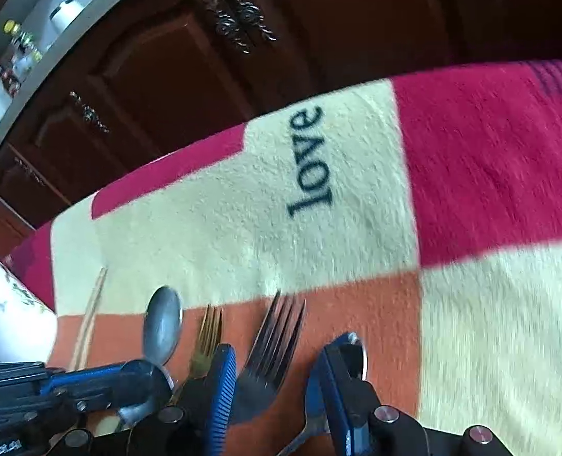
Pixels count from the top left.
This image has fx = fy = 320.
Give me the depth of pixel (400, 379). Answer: about 10.6 centimeters
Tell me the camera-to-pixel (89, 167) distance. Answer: about 76.8 centimeters
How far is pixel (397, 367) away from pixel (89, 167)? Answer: about 90.7 centimeters
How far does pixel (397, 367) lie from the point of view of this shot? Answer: about 11.0 centimeters
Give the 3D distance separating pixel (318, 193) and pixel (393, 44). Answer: about 44.8 centimeters
